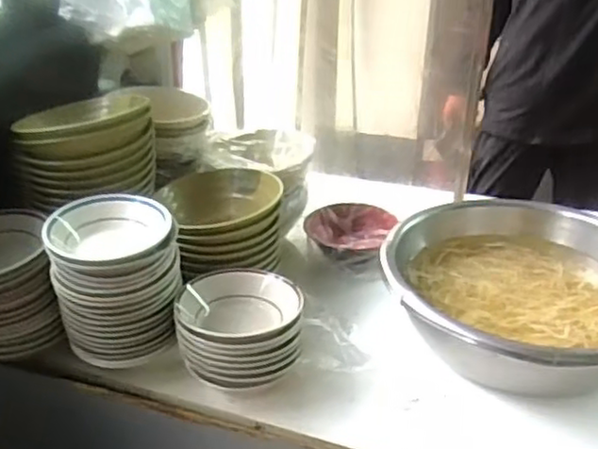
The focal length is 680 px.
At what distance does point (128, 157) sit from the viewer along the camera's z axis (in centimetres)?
102.3

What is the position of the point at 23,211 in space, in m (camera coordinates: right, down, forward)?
(-0.404, -0.019, 0.955)

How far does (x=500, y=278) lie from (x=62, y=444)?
2.615ft

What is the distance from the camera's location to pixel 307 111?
255.6cm

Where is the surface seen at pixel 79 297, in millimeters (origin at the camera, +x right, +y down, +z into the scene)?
(-286, 95, 855)

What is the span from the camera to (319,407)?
2.947ft

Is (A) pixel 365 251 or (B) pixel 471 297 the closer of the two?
(B) pixel 471 297

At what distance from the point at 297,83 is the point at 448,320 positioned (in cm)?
165.7

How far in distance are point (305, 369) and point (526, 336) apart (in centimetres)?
30.0

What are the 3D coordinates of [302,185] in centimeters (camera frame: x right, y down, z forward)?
(0.4, -6.9, 120.6)

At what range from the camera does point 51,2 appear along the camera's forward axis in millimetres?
1047

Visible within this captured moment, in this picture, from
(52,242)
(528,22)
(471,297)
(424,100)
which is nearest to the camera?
(52,242)

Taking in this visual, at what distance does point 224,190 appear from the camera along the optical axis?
3.496 ft

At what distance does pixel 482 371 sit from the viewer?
89.4 centimetres

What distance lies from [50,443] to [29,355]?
1.013ft

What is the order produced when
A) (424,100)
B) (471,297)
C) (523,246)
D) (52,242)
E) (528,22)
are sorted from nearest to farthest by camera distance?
(52,242)
(471,297)
(523,246)
(528,22)
(424,100)

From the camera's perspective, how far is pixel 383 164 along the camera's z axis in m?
2.849

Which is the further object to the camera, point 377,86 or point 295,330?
point 377,86

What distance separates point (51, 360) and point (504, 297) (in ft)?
2.170

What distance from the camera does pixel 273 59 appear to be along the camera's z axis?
6.867 feet

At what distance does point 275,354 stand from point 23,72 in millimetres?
596

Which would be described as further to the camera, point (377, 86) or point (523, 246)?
point (377, 86)

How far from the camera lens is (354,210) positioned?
4.242 feet
